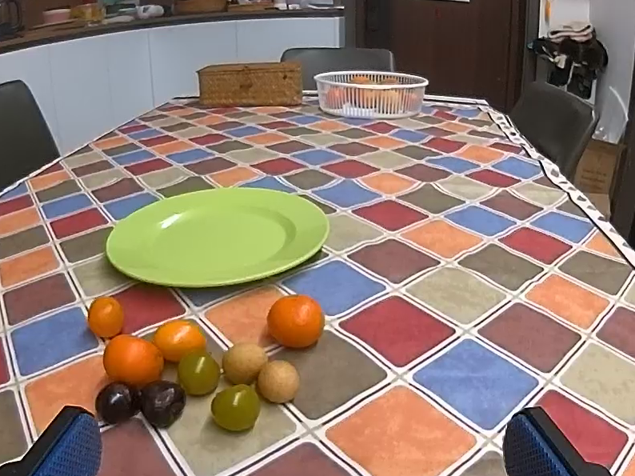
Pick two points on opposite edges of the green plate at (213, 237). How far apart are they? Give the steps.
Actual size ~ 21.8 cm
Opposite edges: (106, 251), (328, 223)
Size in pixels = sqrt((328 - 106)**2 + (251 - 223)**2) = 224 px
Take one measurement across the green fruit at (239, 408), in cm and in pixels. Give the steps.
Actual size ~ 2.8 cm
Opposite edges: (211, 408), (260, 408)
Size in pixels = 260 - 211 = 49 px
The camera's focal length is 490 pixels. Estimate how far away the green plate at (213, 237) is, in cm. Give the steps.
Distance = focal length * actual size / size in pixels = 490 * 21.8 / 224 = 47.7 cm
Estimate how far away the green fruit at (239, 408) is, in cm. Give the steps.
Distance = focal length * actual size / size in pixels = 490 * 2.8 / 49 = 28.0 cm
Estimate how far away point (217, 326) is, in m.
0.370
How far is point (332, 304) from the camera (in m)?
0.395
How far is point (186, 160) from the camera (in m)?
0.764
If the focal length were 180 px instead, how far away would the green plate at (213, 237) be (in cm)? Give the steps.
Distance = focal length * actual size / size in pixels = 180 * 21.8 / 224 = 17.5 cm
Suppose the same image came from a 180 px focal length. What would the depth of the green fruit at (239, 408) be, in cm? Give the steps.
Distance = focal length * actual size / size in pixels = 180 * 2.8 / 49 = 10.3 cm
